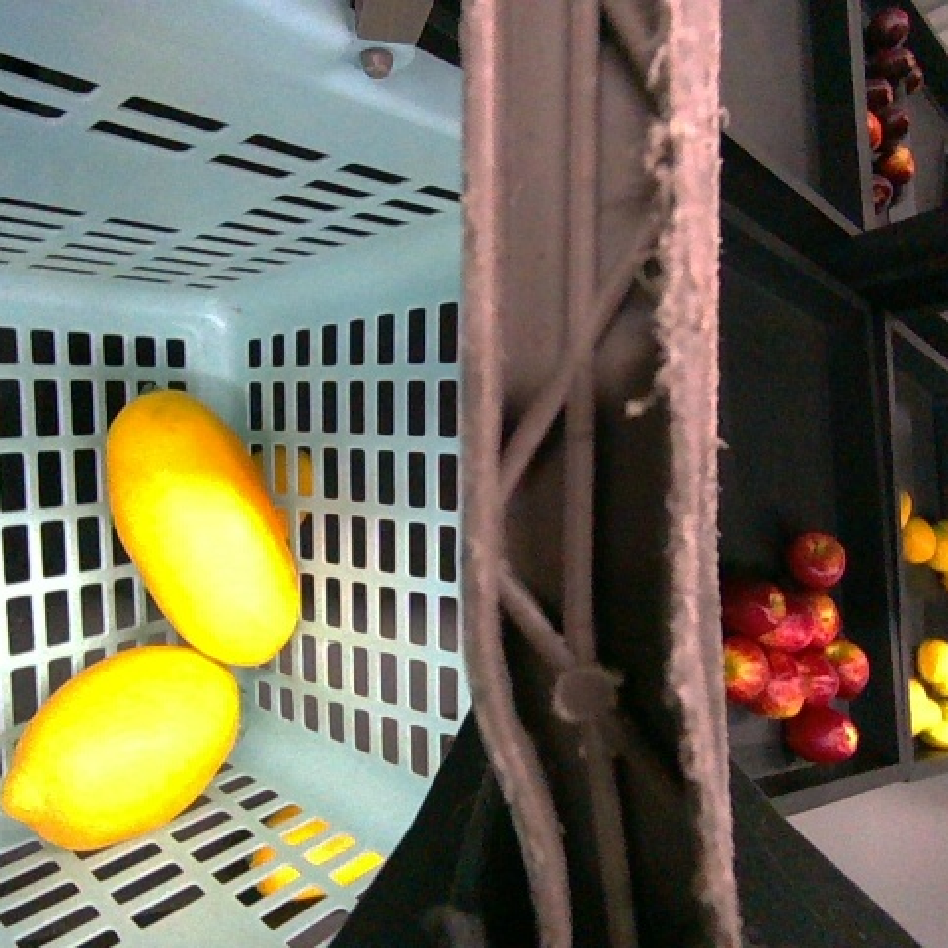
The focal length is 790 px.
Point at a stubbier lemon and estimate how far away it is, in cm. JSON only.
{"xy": [125, 745], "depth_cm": 27.3}
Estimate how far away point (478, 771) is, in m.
0.069
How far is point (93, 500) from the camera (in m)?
0.306
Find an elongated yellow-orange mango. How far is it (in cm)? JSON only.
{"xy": [202, 522], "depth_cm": 28.7}
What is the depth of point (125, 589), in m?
0.319
